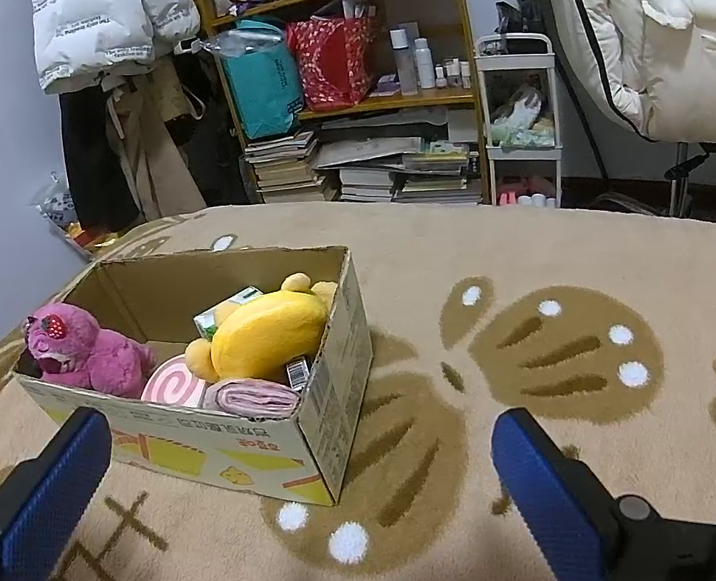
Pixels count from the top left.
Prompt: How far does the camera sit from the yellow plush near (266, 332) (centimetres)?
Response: 29 centimetres

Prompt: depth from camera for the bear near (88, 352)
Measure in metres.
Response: 0.29 metres

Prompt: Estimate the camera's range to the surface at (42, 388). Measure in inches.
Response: 10 inches

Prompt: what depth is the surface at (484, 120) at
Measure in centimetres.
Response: 105 centimetres

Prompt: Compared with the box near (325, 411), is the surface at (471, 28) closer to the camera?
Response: no

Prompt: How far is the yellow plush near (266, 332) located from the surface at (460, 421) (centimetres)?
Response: 15 centimetres

